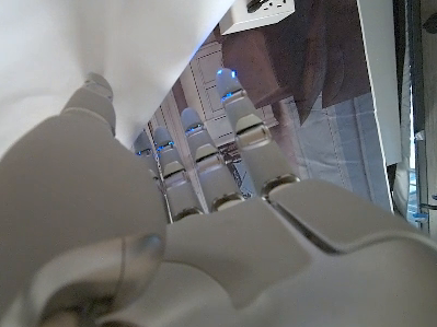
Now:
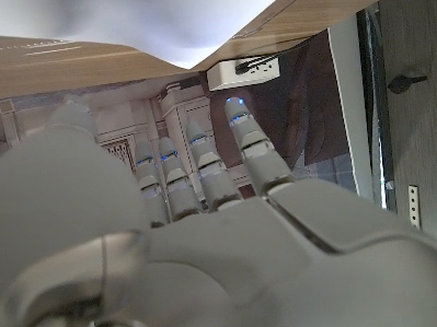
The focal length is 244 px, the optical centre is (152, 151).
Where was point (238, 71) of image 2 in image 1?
[250, 9]
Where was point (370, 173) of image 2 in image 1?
[399, 124]
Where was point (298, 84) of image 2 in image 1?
[316, 20]
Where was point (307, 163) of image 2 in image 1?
[324, 106]
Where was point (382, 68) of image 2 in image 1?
[418, 5]
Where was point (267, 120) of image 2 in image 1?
[284, 64]
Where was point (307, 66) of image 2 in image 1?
[326, 0]
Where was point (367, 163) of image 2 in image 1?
[395, 113]
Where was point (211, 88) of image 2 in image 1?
[223, 31]
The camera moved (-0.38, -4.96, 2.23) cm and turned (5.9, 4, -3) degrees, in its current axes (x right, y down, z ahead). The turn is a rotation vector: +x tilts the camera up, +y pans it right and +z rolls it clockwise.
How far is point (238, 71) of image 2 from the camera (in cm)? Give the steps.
Match in image 1: (250, 9)
Lens distortion: small, but non-square pixels can throw off triangulation
Estimated depth ≈ 51.0 cm
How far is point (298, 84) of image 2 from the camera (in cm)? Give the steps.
Match in image 1: (316, 20)
Lens distortion: small, but non-square pixels can throw off triangulation
Estimated depth ≈ 63.1 cm
